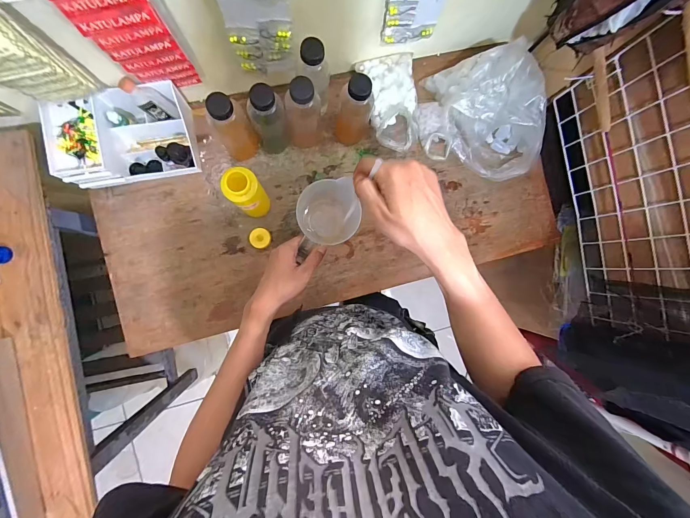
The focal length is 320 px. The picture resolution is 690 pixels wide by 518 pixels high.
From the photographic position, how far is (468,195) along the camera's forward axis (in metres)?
0.739

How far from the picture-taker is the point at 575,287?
2.653 ft

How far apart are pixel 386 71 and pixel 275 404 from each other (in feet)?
2.201

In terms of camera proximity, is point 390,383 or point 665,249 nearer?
point 390,383

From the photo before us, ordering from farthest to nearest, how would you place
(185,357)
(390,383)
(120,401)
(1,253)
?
1. (120,401)
2. (185,357)
3. (1,253)
4. (390,383)

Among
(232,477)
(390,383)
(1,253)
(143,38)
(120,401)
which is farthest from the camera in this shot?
(120,401)

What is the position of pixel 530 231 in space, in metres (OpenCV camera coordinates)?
(0.439, -0.065, 0.752)

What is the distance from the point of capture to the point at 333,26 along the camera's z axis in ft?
1.830

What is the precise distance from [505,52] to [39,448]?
1130 millimetres

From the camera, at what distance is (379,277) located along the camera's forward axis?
0.720 meters

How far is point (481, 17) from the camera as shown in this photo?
0.646m

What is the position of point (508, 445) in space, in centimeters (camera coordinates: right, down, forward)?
(12.4, 14.2, 24.1)

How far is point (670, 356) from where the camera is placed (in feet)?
1.924

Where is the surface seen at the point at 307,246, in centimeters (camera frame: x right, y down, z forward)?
(-6.2, -2.0, 51.7)

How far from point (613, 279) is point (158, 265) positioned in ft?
3.214

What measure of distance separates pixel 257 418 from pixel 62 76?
0.567 metres

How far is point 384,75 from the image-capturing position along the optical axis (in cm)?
67.4

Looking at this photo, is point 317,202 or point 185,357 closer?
point 317,202

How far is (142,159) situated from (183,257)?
0.213 meters

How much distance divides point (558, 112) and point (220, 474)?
3.076 feet

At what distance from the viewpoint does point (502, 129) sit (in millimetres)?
724

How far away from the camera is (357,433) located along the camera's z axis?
26.0 cm

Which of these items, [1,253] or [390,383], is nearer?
[390,383]
